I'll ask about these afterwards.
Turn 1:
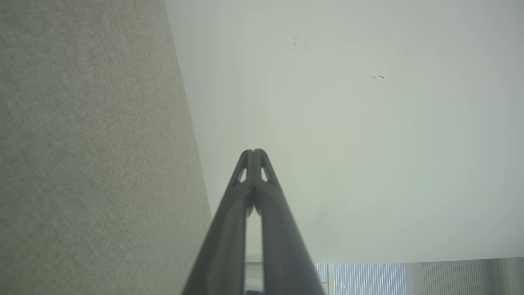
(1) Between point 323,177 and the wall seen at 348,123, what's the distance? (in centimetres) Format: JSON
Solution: {"value_cm": 23.5}
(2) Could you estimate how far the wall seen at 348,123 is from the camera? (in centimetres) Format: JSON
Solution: {"value_cm": 64.1}
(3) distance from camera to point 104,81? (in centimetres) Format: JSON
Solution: {"value_cm": 17.3}
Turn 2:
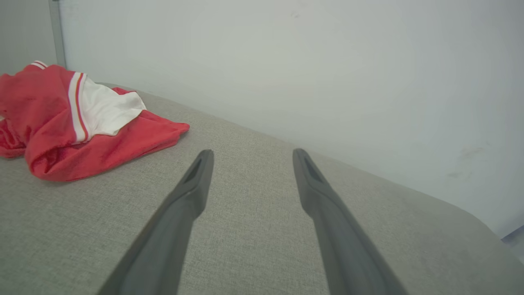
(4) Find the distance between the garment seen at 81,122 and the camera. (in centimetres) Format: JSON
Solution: {"value_cm": 25.6}
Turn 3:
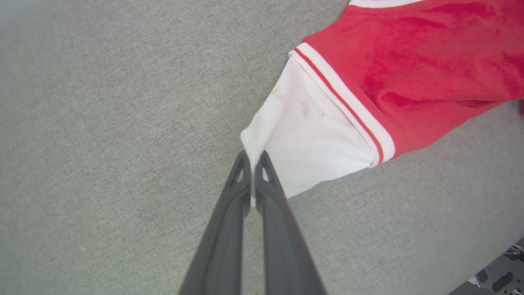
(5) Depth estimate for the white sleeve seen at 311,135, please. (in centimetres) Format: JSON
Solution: {"value_cm": 16.2}
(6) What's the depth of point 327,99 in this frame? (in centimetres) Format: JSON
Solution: {"value_cm": 16.6}
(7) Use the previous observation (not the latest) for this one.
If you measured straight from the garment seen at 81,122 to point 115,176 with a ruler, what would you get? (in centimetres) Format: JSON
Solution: {"value_cm": 9.0}
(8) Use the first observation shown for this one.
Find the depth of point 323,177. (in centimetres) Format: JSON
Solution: {"value_cm": 76.3}
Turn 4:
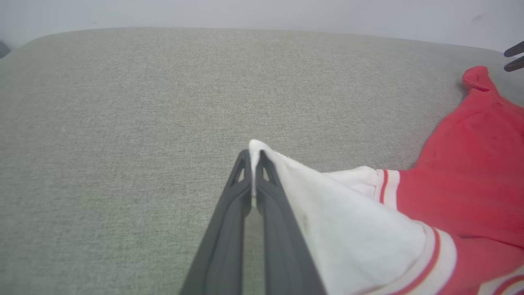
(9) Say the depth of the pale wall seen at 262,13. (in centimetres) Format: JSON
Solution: {"value_cm": 51.6}
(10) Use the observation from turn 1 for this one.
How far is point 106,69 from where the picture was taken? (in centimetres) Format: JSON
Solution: {"value_cm": 17.5}
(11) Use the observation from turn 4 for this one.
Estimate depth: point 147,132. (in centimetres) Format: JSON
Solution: {"value_cm": 18.0}
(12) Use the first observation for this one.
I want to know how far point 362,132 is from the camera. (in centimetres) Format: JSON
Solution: {"value_cm": 65.3}
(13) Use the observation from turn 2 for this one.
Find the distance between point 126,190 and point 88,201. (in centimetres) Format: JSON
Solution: {"value_cm": 3.7}
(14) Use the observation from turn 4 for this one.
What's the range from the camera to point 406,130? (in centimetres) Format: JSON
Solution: {"value_cm": 20.8}
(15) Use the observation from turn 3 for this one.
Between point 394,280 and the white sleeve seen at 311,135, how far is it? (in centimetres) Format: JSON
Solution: {"value_cm": 16.4}
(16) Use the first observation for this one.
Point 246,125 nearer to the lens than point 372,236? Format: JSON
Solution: {"value": true}
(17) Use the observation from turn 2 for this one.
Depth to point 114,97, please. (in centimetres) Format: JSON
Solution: {"value_cm": 30.3}
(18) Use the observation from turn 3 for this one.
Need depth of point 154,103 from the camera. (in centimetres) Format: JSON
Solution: {"value_cm": 18.5}
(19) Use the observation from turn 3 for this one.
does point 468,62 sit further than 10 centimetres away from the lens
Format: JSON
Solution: {"value": true}
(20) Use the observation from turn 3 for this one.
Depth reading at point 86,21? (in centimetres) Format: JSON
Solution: {"value_cm": 20.2}
